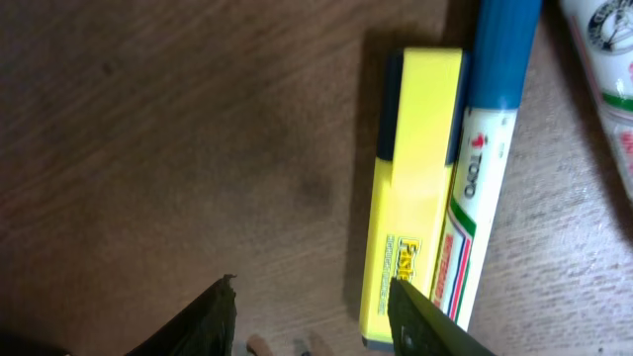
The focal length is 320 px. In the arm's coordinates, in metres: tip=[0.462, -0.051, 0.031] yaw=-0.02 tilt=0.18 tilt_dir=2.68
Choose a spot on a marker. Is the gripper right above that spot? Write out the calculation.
Marker: at (508, 16)
Going straight down, the gripper lands at: (329, 231)
Gap right in the image ≈ 0.048 m
Gap up in the image ≈ 0.077 m
Image right, in the arm's axes = (cos(yaw), sin(yaw)) = (cos(-0.02), sin(-0.02)) = (1.000, -0.020)
Image up, in the arm's axes = (-sin(yaw), cos(yaw)) = (0.020, 1.000)
Move = gap right · image right + gap up · image up = 0.048 · (1.000, -0.020) + 0.077 · (0.020, 1.000) = (0.050, 0.076) m
Target = tip + move = (0.462, -0.051) + (0.050, 0.076) = (0.512, 0.025) m
Length of the move = √(0.050² + 0.076²) = 0.091 m
Lined up (within 0.02 m)? 0.091 ≥ 0.02, so no
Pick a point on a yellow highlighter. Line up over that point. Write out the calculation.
Yellow highlighter: at (422, 107)
Going straight down, the gripper lands at: (329, 231)
Gap right in the image ≈ 0.028 m
Gap up in the image ≈ 0.053 m
Image right, in the arm's axes = (cos(yaw), sin(yaw)) = (cos(-0.02), sin(-0.02)) = (1.000, -0.020)
Image up, in the arm's axes = (-sin(yaw), cos(yaw)) = (0.020, 1.000)
Move = gap right · image right + gap up · image up = 0.028 · (1.000, -0.020) + 0.053 · (0.020, 1.000) = (0.029, 0.052) m
Target = tip + move = (0.462, -0.051) + (0.029, 0.052) = (0.491, 0.001) m
Length of the move = √(0.029² + 0.052²) = 0.060 m
Lined up before the move (within 0.02 m)? 0.060 ≥ 0.02, so no
